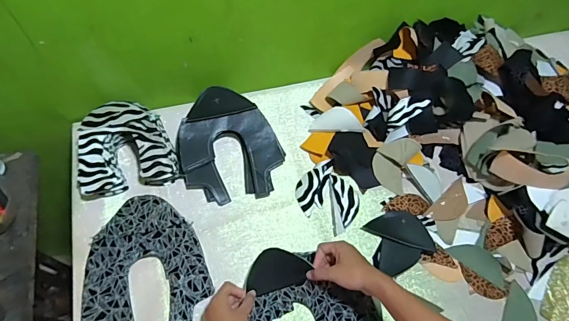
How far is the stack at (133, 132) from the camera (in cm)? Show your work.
Opposite edges: (76, 155), (176, 155)
Actual size ~ 18.8 cm
Size in pixels = 176 - 76 = 100 px
Focal length ~ 370 px
Depth = focal length * actual size / size in pixels = 370 * 18.8 / 100 = 69.6 cm
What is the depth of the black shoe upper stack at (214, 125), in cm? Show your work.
Opposite edges: (223, 86), (223, 205)
Actual size ~ 23.3 cm
Size in pixels = 205 - 86 = 119 px
Depth = focal length * actual size / size in pixels = 370 * 23.3 / 119 = 72.4 cm
